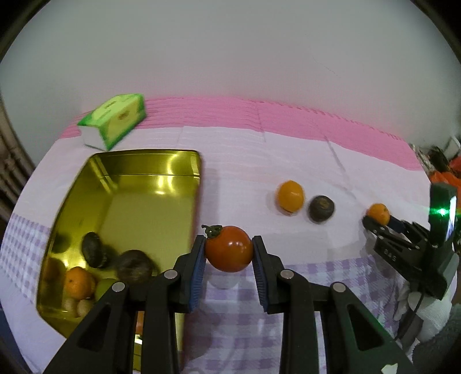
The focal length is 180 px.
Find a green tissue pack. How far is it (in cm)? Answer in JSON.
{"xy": [103, 127], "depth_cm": 24.2}
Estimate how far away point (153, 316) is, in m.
0.049
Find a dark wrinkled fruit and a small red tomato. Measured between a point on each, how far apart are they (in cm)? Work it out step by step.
Dark wrinkled fruit: at (133, 266), depth ≈ 14.1 cm
Small red tomato: at (228, 246), depth ≈ 10.3 cm
Offset in the image plane ≈ 9.7 cm
Depth offset = 14.1 − 10.3 = 3.8 cm
Straight-line distance = √(offset in the image plane² + depth offset²) = √(9.7² + 3.8²) = 10.4 cm
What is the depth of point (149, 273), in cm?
14.8
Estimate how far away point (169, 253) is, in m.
0.179
